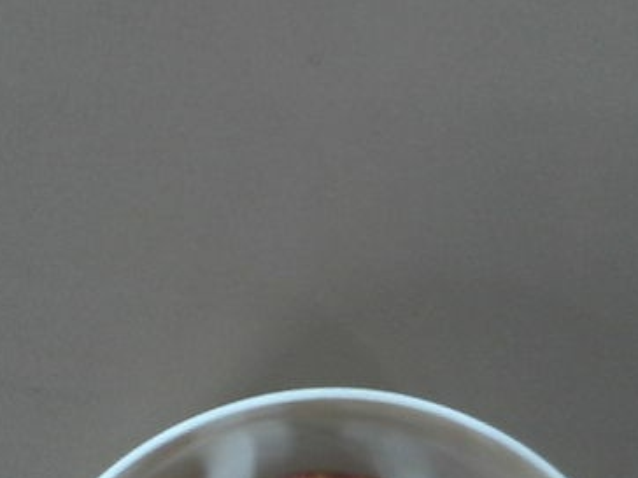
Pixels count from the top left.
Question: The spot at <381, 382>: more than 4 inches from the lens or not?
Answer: yes

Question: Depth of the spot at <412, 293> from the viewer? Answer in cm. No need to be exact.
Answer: approximately 20 centimetres

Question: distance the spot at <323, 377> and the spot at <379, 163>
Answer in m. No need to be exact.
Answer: approximately 0.05 metres

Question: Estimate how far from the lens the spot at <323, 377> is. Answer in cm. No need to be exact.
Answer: approximately 19 centimetres

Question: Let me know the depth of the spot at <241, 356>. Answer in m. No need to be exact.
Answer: approximately 0.19 metres

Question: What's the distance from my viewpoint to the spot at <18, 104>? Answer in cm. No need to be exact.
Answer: approximately 19 centimetres

